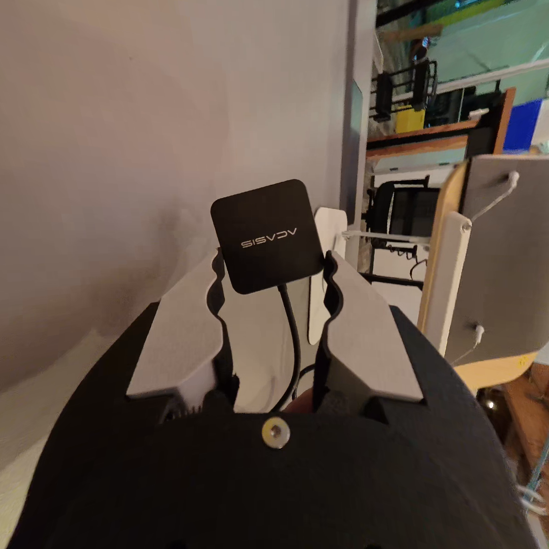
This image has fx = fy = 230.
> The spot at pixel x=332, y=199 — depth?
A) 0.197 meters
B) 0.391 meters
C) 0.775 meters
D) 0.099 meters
B) 0.391 meters
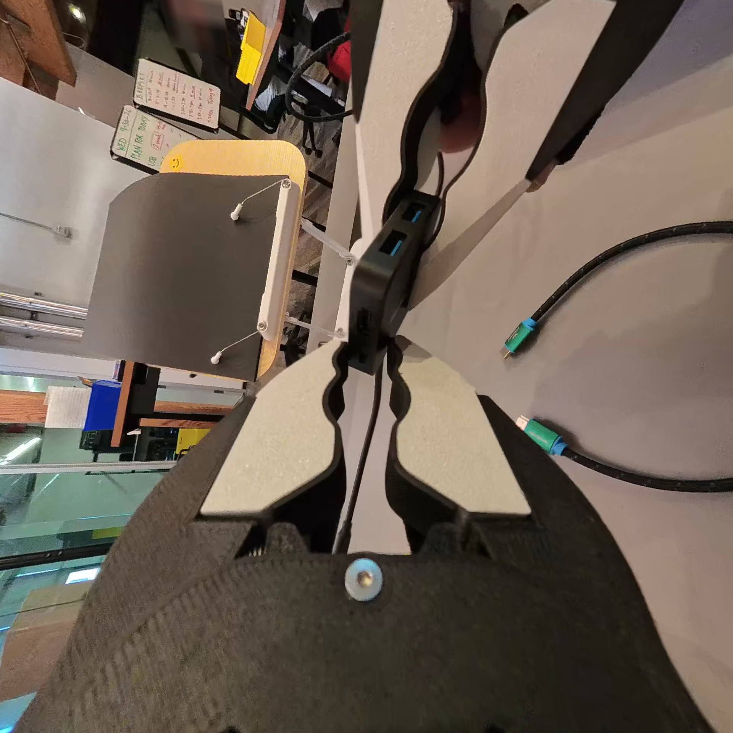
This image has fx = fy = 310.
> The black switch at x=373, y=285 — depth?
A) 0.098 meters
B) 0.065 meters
A) 0.098 meters
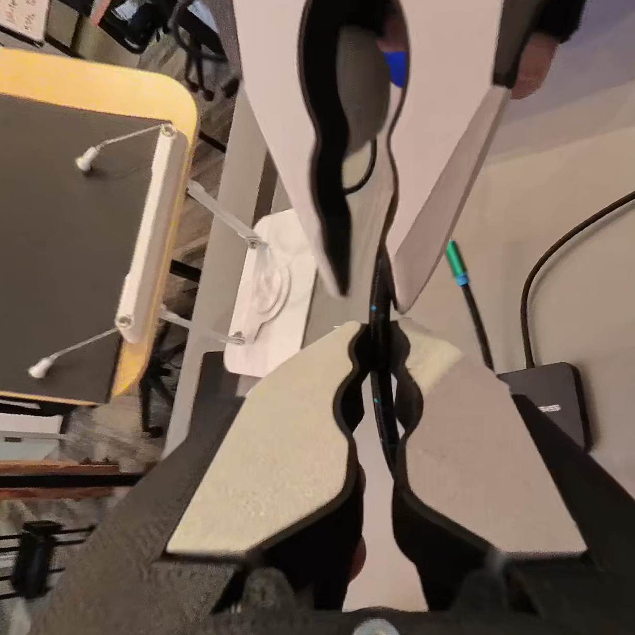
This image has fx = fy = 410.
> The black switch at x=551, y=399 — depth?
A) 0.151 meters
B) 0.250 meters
B) 0.250 meters
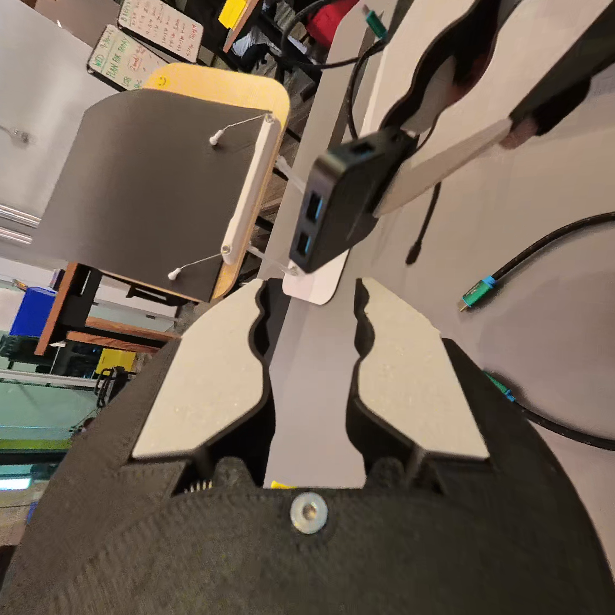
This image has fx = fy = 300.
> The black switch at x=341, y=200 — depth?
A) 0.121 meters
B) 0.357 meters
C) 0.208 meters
A) 0.121 meters
